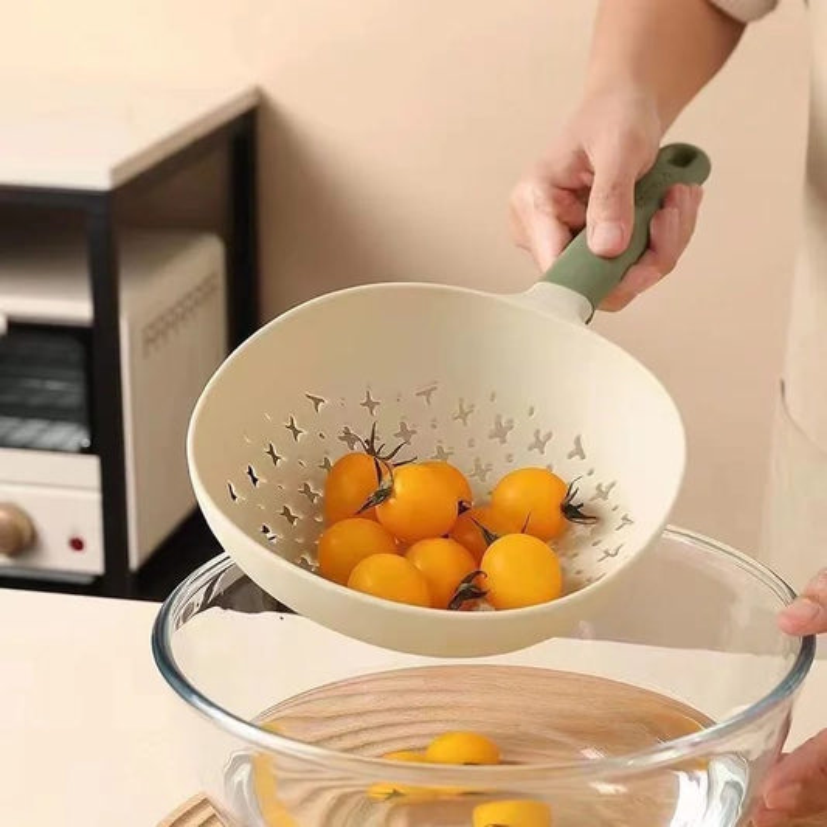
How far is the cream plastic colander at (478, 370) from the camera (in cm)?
62.8
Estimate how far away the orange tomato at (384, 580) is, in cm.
55.5
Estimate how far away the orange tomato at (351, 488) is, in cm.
60.9
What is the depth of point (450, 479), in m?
0.61
